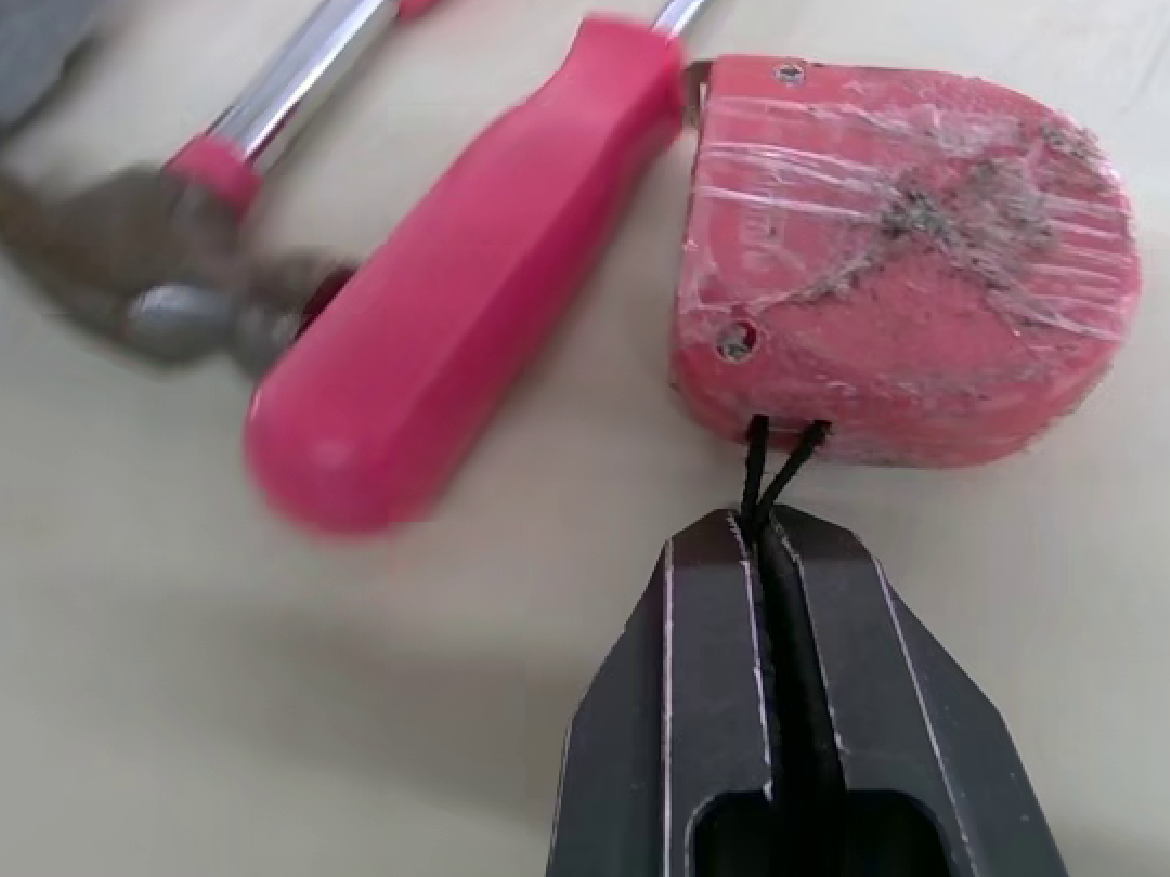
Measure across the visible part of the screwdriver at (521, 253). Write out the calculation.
Physical size ≈ 2.2 cm
Endpoints: (439, 184), (573, 297)
Apparent size = sqrt((573 - 439)^2 + (297 - 184)^2) = 175 px
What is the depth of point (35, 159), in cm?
13.5
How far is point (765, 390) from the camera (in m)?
0.09
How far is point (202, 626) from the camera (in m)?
0.10
